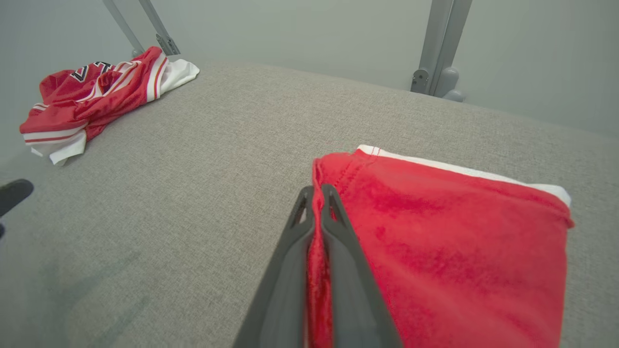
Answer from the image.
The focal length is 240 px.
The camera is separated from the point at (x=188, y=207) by 24.0 cm.
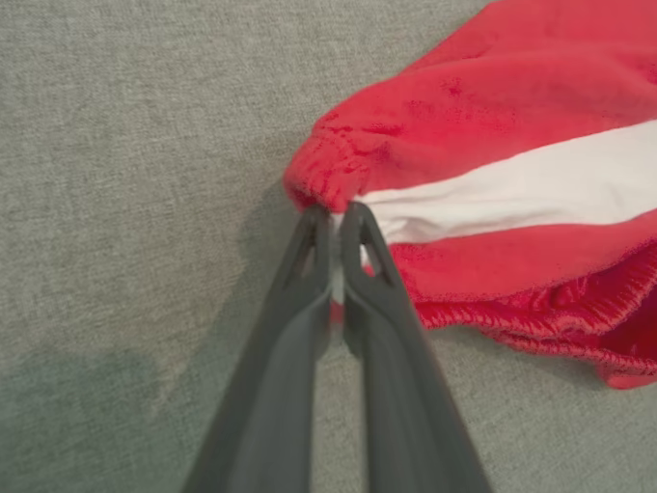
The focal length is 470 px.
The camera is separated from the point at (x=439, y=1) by 21.0 cm.
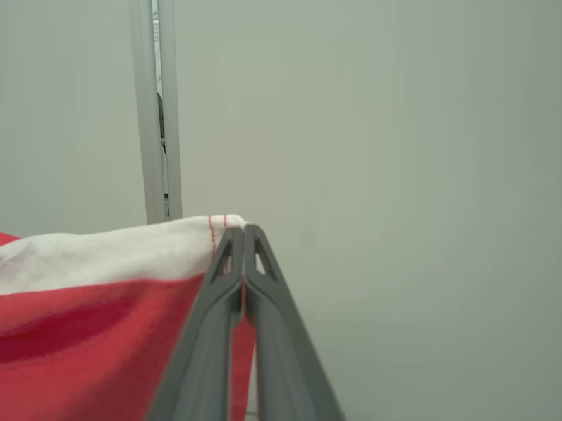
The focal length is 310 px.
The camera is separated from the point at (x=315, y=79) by 42.8 cm.
